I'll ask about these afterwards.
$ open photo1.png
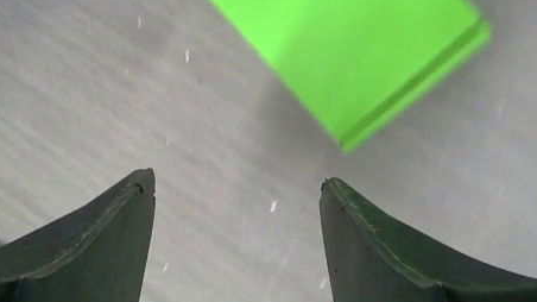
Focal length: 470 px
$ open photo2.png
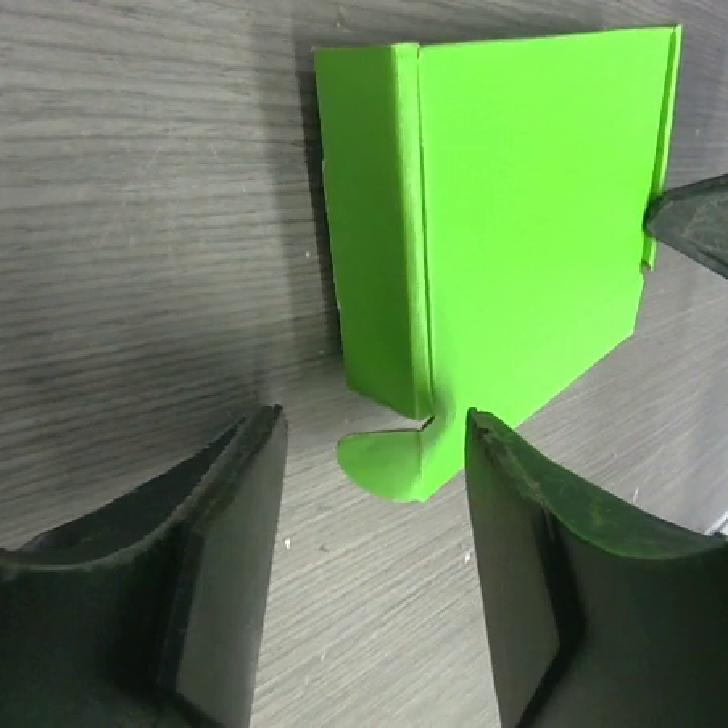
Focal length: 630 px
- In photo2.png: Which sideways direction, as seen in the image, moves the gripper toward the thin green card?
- Right
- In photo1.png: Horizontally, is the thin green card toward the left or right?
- Right
